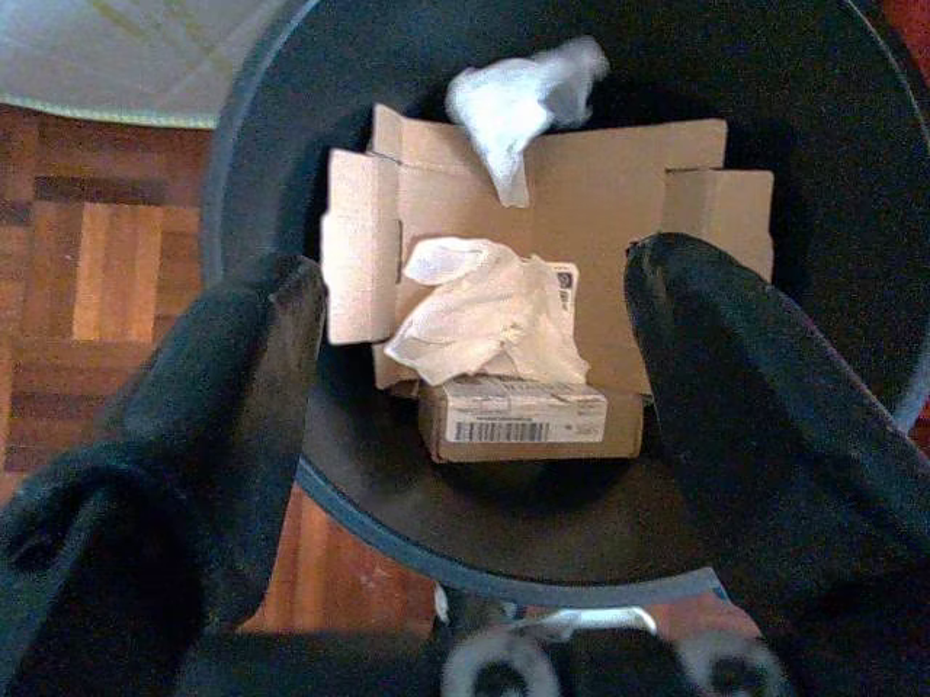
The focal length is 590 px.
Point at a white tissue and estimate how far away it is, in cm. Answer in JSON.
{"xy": [496, 318], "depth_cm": 36.2}
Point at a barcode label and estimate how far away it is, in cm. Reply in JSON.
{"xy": [470, 431], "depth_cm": 34.3}
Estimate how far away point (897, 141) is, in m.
0.248
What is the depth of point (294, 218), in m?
0.305
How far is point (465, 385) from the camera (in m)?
0.355
